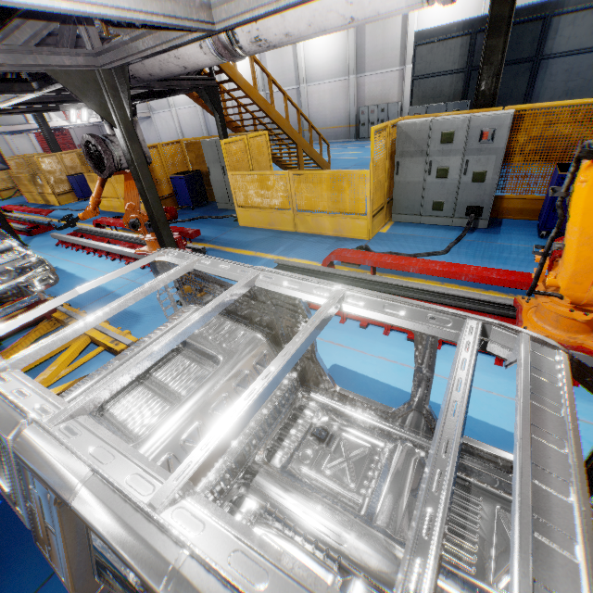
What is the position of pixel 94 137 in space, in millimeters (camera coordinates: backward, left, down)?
(-4137, 2812, -2217)

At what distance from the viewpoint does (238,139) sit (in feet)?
26.5

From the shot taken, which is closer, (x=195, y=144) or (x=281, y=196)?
(x=281, y=196)

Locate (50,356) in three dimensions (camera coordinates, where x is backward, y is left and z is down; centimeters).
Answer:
(-440, 365, 89)

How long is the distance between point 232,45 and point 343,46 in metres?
23.3

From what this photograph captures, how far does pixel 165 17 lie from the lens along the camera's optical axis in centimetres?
228

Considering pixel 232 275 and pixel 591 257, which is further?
pixel 591 257

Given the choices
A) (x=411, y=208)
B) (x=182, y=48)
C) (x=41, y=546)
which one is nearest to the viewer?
(x=41, y=546)

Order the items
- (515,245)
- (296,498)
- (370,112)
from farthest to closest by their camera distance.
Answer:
(370,112), (515,245), (296,498)

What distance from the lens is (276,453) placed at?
2.40 m

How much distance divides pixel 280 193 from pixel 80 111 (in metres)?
31.3

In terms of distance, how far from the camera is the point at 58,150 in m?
18.3

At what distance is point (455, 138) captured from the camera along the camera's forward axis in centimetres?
600

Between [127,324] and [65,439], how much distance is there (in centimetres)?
443

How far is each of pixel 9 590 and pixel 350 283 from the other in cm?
456

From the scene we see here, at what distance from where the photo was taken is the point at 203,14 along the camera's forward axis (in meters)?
2.55

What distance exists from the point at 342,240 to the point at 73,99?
6.87 m

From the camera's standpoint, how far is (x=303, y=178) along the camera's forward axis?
6895 millimetres

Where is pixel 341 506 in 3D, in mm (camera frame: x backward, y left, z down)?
(-2021, -306, 1431)

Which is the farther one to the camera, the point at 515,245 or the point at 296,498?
the point at 515,245

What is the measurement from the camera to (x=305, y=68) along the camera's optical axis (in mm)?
22406

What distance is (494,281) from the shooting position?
3.83 meters

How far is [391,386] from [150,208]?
162 inches
